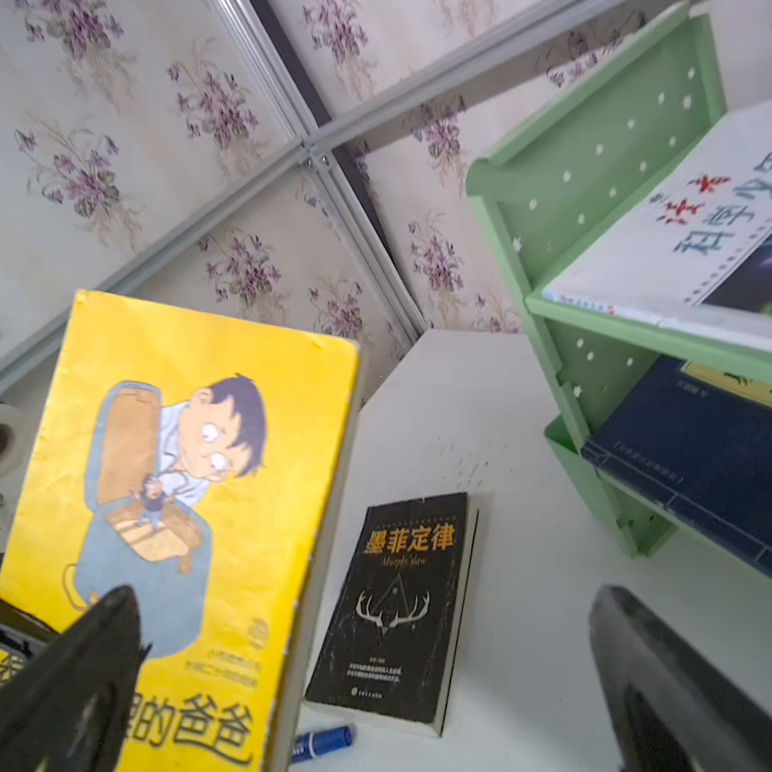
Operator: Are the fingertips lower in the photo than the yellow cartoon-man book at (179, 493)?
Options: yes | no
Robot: yes
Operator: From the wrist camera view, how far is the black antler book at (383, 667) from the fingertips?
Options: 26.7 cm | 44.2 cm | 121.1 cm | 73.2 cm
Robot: 44.2 cm
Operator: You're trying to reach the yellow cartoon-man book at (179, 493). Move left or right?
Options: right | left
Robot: left
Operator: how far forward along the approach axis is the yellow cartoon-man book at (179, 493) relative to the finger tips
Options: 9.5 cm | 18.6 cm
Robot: 9.5 cm
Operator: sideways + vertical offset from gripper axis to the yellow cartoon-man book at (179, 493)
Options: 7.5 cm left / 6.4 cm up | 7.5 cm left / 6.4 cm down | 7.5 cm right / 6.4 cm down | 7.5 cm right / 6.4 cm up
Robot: 7.5 cm left / 6.4 cm down
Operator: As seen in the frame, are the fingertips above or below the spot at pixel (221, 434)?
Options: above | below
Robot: below
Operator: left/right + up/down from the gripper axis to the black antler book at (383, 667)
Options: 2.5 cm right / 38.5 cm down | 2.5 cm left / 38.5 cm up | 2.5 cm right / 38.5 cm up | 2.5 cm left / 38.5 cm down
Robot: 2.5 cm right / 38.5 cm down
